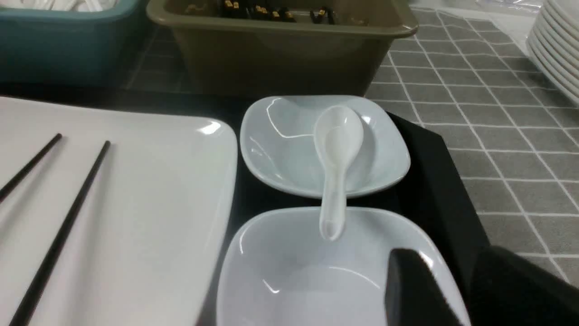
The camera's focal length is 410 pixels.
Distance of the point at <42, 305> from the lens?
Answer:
Approximately 22.7 centimeters.
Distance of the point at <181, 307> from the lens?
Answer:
Approximately 23.1 centimeters.
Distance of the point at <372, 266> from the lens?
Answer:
Approximately 24.9 centimeters.
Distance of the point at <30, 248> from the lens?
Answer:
Approximately 25.5 centimeters.
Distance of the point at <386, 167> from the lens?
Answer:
Approximately 29.2 centimeters.
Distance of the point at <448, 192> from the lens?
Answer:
Approximately 27.1 centimeters.
